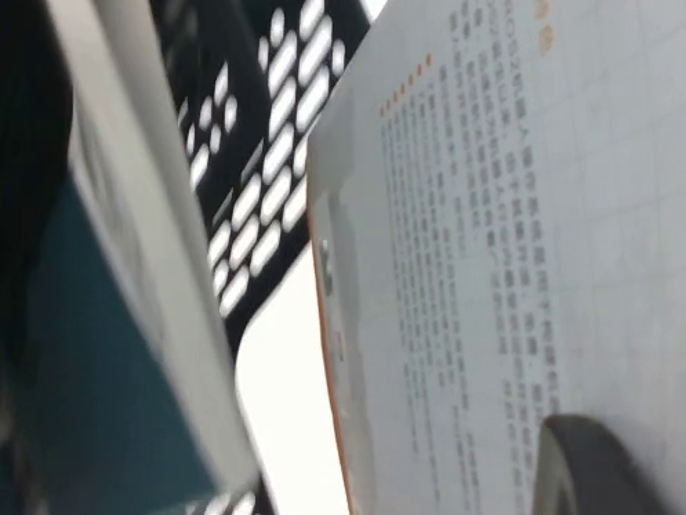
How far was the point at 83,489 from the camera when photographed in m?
0.276

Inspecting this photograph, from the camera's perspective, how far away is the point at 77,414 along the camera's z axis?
269mm

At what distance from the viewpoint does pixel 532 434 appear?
13.3 cm

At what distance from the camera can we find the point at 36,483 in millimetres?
295

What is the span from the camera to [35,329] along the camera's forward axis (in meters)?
0.274

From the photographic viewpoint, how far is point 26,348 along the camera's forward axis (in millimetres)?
280

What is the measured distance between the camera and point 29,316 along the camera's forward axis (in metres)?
0.274

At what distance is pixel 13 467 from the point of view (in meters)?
0.303

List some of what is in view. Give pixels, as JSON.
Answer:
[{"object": "stand", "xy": [251, 127]}]
